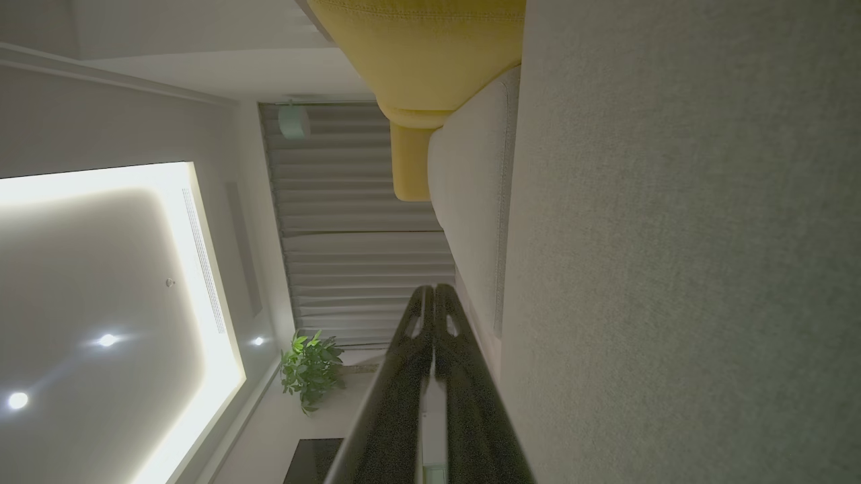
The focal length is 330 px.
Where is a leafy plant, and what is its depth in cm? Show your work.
Location: (312, 364)
Edges: (281, 374), (339, 371)
Apparent size = √((339 − 281)² + (374 − 371)²) = 58 px
Real size ≈ 60.4 cm
Distance from the camera = focal length × real size ÷ apparent size = 330 × 60.4 ÷ 58 = 343.7 cm
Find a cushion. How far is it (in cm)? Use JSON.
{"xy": [471, 214], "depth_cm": 76.7}
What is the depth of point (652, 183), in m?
0.16
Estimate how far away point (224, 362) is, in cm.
323.4
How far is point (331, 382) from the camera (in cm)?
364.3
